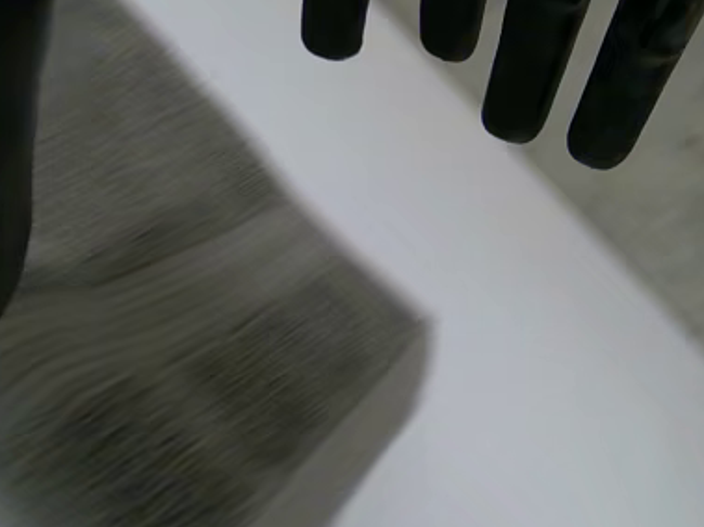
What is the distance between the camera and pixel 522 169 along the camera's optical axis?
2.079ft

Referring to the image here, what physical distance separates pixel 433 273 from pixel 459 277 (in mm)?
25

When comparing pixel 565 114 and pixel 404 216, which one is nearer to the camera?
pixel 404 216

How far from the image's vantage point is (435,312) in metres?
0.393

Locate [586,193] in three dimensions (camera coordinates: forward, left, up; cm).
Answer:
(64.5, -20.3, 6.0)

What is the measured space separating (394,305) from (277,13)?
10.00 inches

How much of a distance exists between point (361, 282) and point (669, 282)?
38.9cm

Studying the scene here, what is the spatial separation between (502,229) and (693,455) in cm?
20.0

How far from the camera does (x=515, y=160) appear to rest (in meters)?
0.639

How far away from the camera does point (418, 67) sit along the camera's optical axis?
2.035 ft

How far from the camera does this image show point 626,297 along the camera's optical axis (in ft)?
1.991

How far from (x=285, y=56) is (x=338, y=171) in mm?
105

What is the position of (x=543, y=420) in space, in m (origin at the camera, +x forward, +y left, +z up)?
(0.389, -0.101, -0.083)

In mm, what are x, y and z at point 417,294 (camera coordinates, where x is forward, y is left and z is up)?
(395, -35, -17)

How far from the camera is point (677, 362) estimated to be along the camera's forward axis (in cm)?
58.8

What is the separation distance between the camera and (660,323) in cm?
62.0

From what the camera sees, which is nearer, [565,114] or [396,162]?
[396,162]

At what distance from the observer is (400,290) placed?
38.4 cm

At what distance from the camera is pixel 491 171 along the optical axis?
1.915ft

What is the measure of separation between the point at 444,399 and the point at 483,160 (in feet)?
0.961
